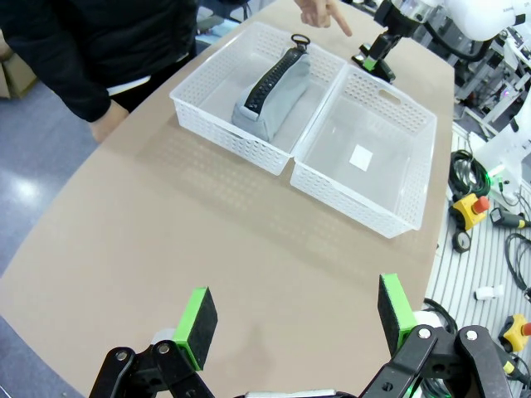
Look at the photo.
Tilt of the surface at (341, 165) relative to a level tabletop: 1°
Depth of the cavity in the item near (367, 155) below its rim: 0.072 m
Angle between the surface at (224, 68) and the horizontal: 82°
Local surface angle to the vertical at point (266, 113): 22°
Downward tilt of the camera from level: 62°
